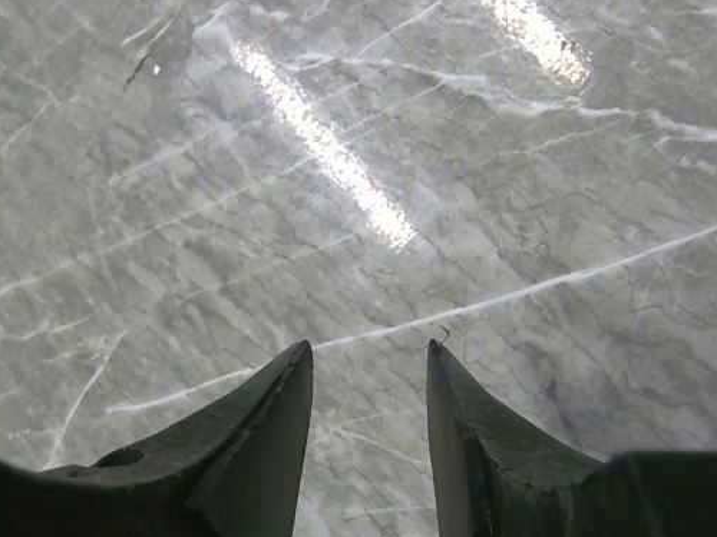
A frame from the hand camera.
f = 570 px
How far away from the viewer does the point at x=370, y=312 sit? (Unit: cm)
Estimated at 22.6 cm.
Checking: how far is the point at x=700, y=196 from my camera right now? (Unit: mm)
Somewhere near 172 mm.
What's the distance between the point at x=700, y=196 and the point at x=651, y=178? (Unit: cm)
Just about 1.6 cm.
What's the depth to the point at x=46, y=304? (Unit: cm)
Maybe 30.9 cm.
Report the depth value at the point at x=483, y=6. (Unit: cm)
19.3 cm, roughly.
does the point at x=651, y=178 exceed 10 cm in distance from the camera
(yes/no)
yes
